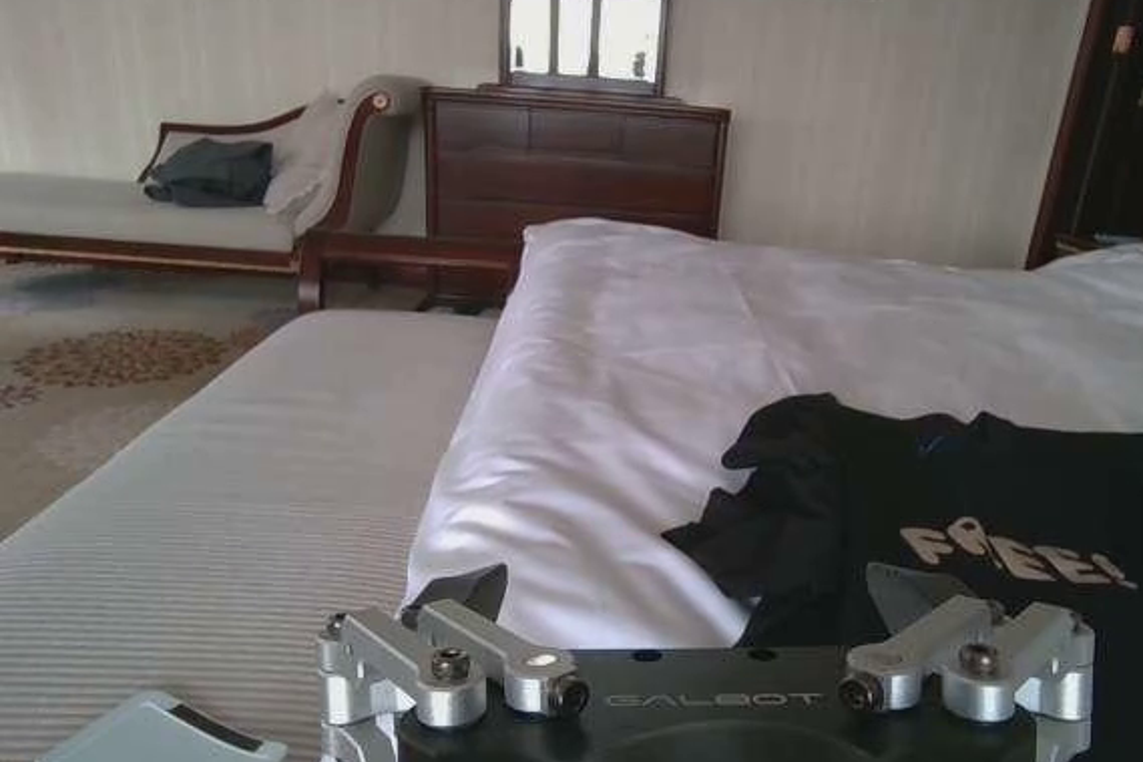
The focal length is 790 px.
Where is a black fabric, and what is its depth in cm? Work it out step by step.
Pixel: (207, 171)
Endpoints: (151, 172), (270, 172)
Span in pixels = 270 − 151 = 119 px
Physical span ≈ 42.3 cm
Depth = focal length × physical span / span in pixels = 790 × 42.3 / 119 = 280.8 cm
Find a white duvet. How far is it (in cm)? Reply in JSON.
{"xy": [645, 338], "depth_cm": 99.7}
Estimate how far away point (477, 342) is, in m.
1.492
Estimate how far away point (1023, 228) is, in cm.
374.2
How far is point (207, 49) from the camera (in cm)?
329.4
